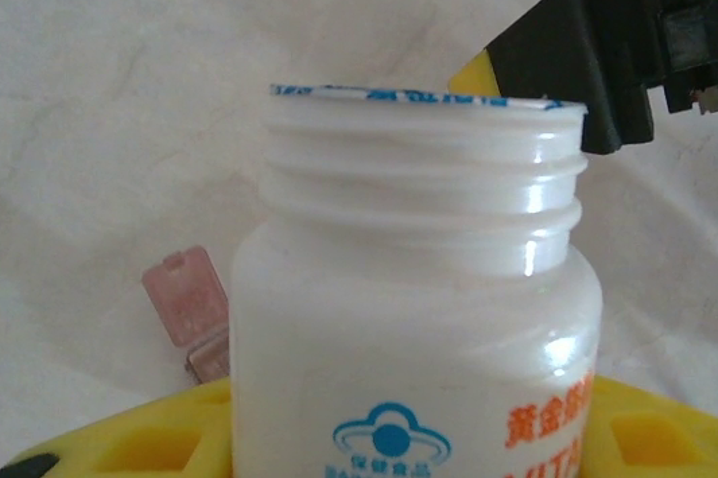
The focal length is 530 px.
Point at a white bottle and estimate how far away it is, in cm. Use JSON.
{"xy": [418, 314], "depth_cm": 5.1}
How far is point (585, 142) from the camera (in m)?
0.180
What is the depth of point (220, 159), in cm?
29.2
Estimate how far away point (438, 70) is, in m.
0.380
